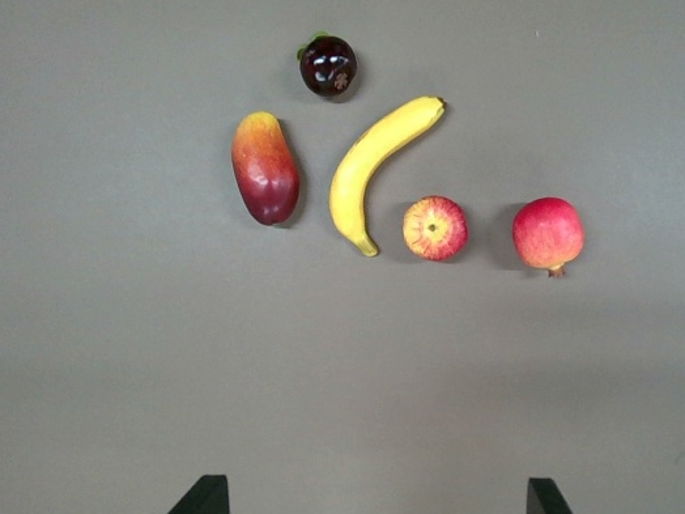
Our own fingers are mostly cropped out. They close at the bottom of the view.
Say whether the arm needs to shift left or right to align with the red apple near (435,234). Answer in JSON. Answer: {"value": "right"}
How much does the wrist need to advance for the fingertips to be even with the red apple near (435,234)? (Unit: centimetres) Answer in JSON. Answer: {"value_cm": 38.4}
